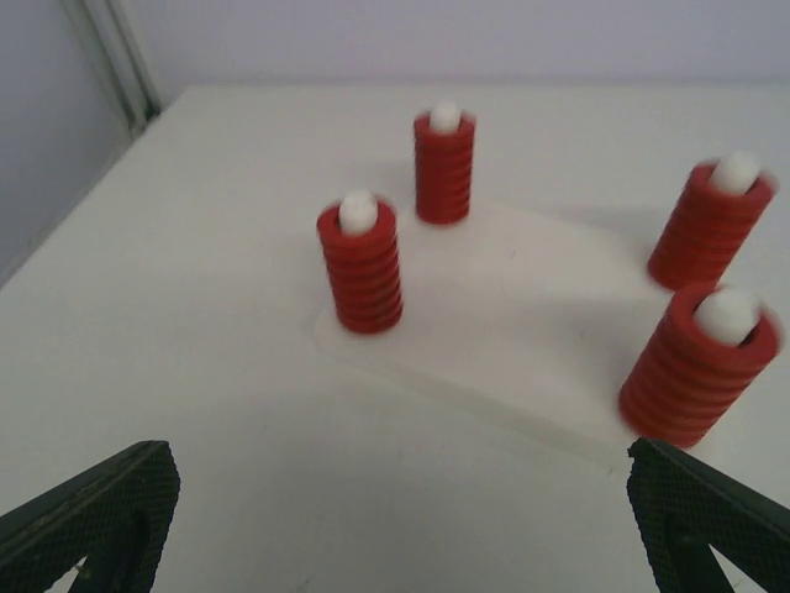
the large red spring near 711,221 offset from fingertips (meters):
right 0.12 / up 0.02 / forward 0.11
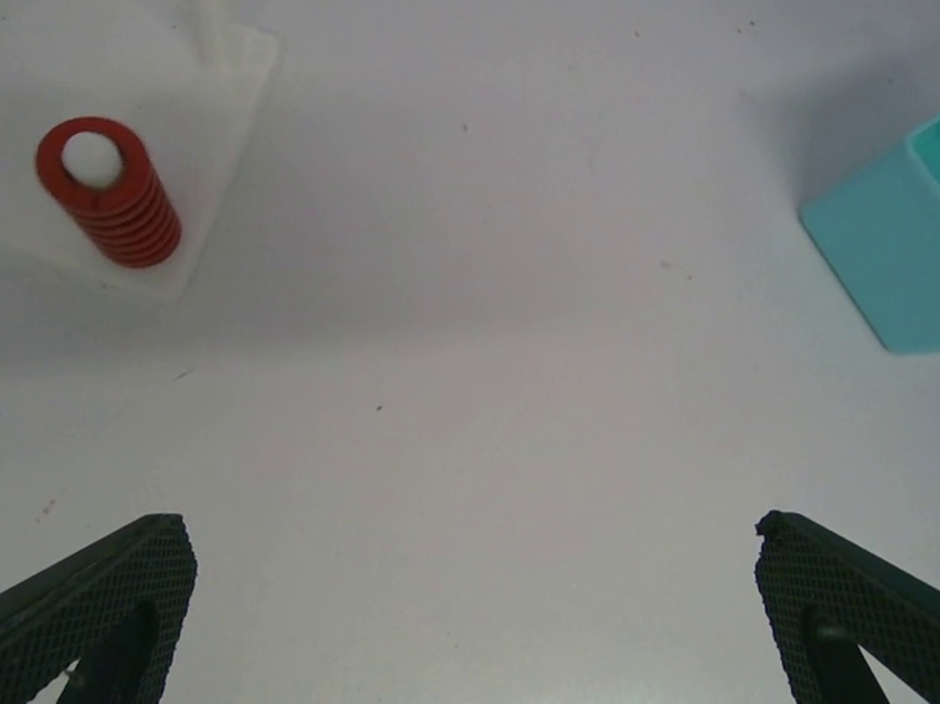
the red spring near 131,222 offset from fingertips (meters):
left 0.10 / up 0.02 / forward 0.11
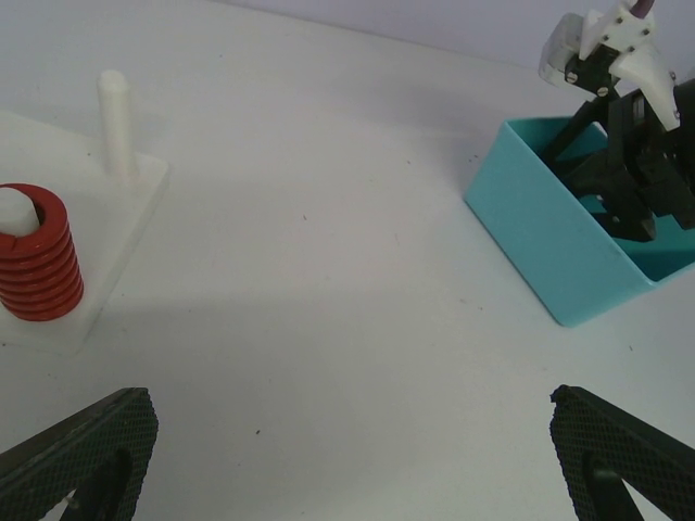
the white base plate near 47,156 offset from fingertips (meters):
left 0.16 / up 0.03 / forward 0.16
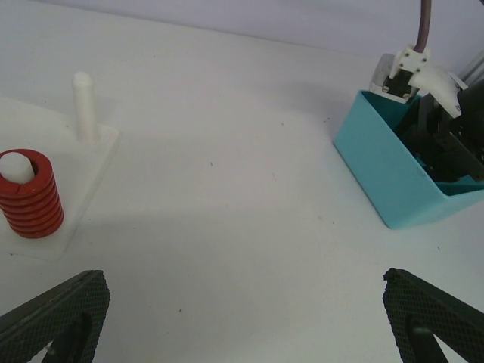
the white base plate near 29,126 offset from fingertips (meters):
left 0.17 / up 0.01 / forward 0.16
